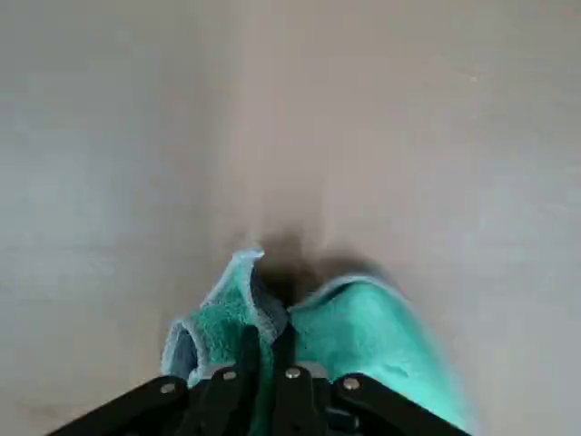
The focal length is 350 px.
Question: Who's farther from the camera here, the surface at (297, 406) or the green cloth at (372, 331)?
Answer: green cloth at (372, 331)

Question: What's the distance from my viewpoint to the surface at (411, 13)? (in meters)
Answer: 0.137

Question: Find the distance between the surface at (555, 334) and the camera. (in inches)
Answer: 6.1

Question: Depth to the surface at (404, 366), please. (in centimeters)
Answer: 14.2

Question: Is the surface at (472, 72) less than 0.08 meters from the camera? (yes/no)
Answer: No

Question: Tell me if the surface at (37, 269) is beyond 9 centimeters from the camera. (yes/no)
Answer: Yes

